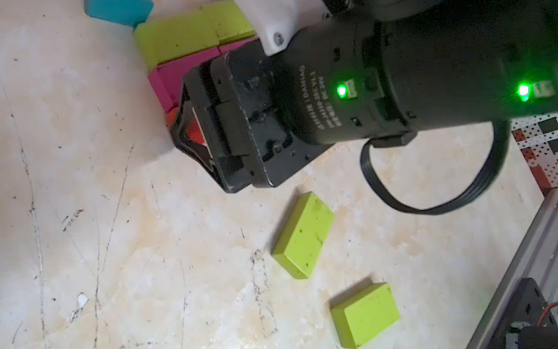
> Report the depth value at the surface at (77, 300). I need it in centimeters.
I'd say 19.8 cm.
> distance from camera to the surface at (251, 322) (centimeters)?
Depth: 26.9 cm.
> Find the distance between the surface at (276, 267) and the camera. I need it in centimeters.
It's 29.5 cm away.
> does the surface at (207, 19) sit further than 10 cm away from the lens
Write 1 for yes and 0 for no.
1
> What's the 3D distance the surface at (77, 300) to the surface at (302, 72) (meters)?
0.168 m
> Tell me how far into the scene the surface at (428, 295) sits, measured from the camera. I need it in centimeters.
It's roughly 40.3 cm from the lens.
